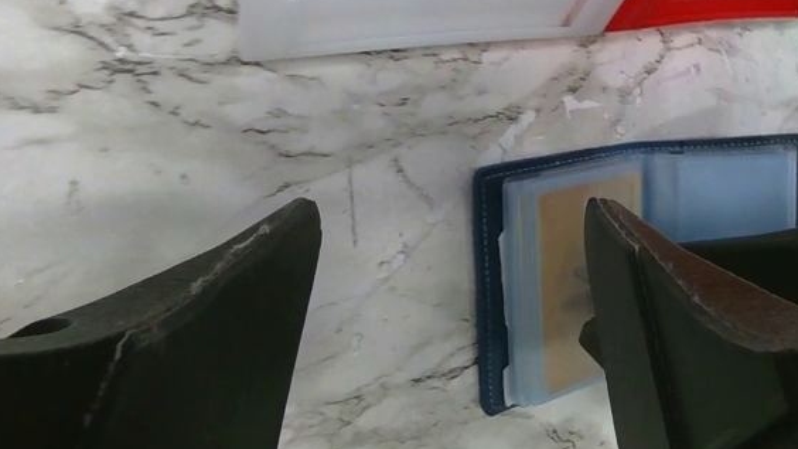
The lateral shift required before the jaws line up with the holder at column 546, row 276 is 3.2 cm to the right.
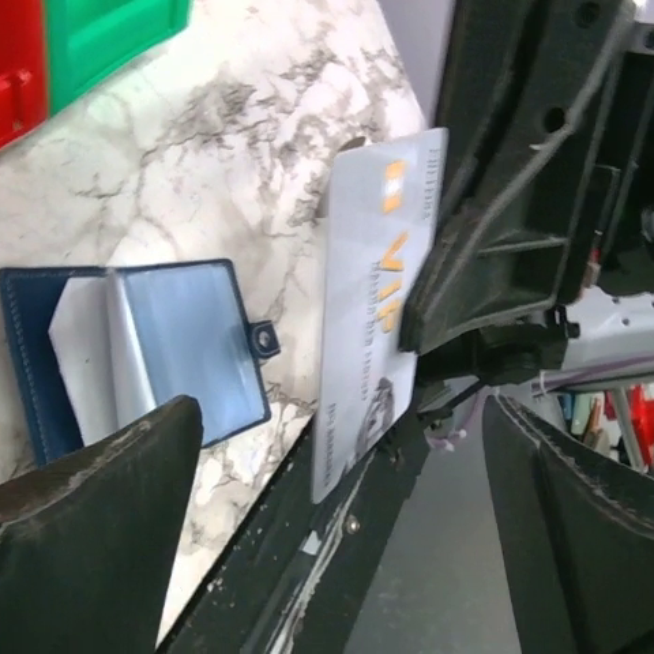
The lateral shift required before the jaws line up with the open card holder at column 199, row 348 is 8.7 cm to the left.
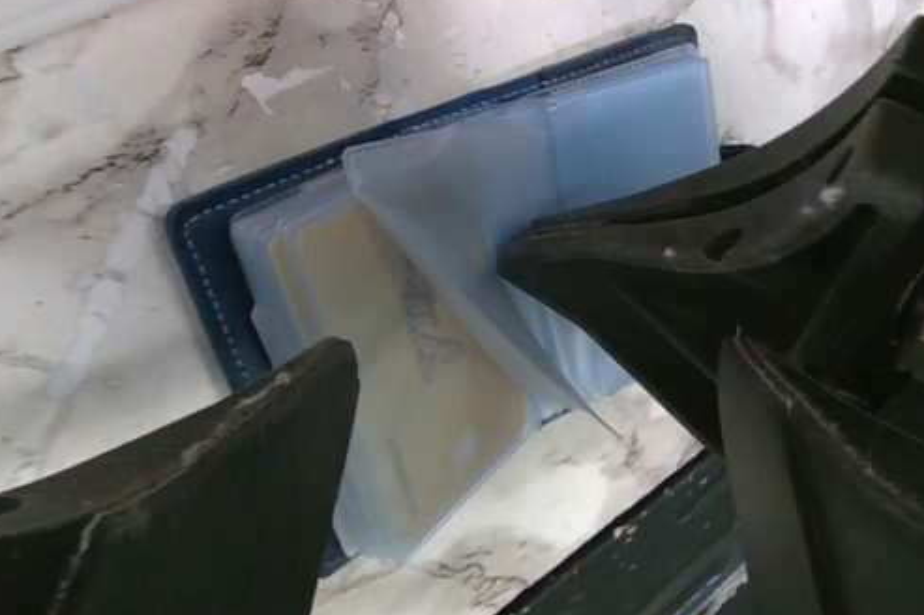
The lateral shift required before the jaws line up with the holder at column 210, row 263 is 7.2 cm to the left.
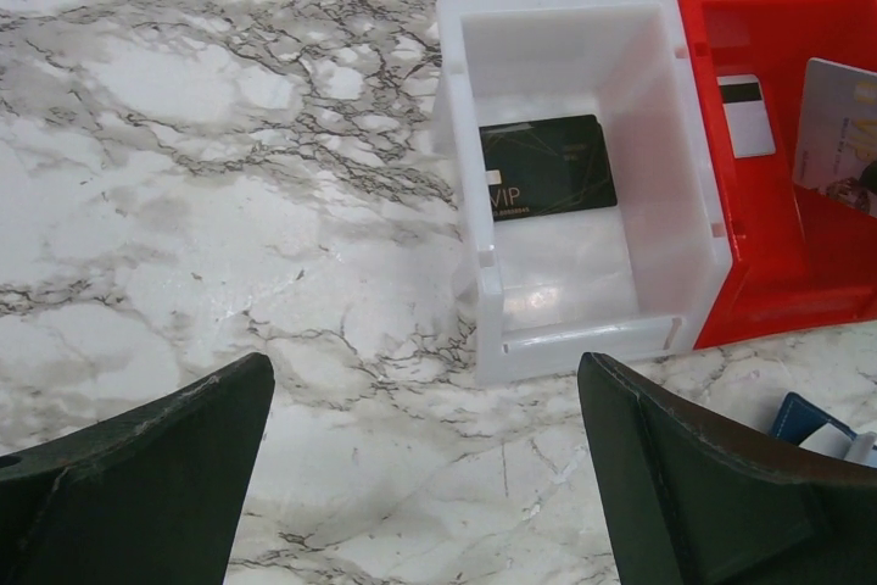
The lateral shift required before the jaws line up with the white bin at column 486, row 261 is 2.2 cm to the right.
